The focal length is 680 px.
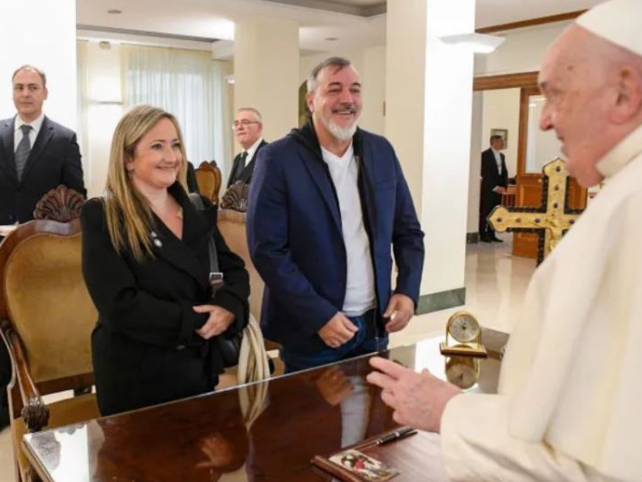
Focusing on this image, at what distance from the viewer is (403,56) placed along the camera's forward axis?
17.8 feet

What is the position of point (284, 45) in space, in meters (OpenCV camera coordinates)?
(-0.40, -2.16, 7.51)

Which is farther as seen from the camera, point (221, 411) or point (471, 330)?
point (471, 330)

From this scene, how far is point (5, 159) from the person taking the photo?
3.37 meters

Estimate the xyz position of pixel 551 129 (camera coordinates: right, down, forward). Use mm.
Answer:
(306, -148, 887)

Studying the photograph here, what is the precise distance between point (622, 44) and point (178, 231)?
144cm

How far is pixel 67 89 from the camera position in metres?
3.88

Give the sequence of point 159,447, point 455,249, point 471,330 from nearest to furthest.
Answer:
point 159,447, point 471,330, point 455,249

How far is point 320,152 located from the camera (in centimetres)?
224

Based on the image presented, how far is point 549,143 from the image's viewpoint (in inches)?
461

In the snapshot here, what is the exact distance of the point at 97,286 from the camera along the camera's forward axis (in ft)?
5.92

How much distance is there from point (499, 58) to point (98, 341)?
7706 mm

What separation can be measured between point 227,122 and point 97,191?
2526 mm

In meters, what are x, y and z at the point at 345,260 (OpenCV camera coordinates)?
(0.08, 0.07, 2.21)

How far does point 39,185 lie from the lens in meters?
3.38

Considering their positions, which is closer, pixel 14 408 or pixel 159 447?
pixel 159 447

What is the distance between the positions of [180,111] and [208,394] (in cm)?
946

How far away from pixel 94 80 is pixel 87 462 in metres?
9.53

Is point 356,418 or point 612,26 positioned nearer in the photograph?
point 612,26

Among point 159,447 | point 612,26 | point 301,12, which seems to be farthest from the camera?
point 301,12

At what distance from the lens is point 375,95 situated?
9953 millimetres

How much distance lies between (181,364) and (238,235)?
3.24ft

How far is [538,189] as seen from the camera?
26.8ft
